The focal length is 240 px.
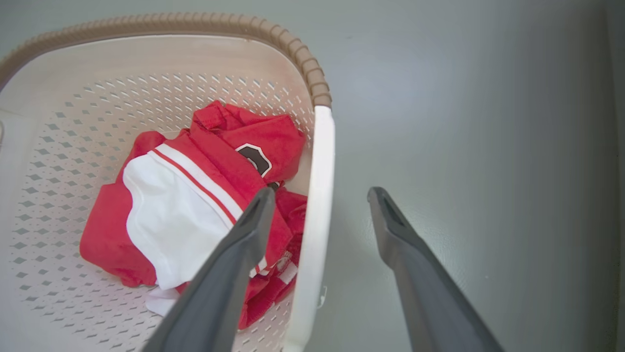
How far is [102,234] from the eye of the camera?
21.1 centimetres

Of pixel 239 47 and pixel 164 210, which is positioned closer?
pixel 239 47

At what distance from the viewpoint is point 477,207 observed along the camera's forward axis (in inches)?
8.55

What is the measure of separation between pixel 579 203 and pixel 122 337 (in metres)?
0.392

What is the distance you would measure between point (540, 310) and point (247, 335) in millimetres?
241

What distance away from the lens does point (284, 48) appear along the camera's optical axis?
13.1cm

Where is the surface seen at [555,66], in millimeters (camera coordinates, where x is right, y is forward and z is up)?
(246, 230, 111)

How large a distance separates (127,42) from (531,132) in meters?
0.349

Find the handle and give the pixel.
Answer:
(319, 161)

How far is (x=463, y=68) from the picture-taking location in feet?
0.806

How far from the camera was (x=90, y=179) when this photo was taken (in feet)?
0.780

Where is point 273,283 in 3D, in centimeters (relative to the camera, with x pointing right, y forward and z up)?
(-3.2, 19.6, -8.8)

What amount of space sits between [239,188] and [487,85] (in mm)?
261

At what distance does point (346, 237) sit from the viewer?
229 mm

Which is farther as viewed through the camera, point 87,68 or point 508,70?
point 508,70

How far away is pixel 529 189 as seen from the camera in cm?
21.3

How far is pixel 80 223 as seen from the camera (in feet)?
0.772
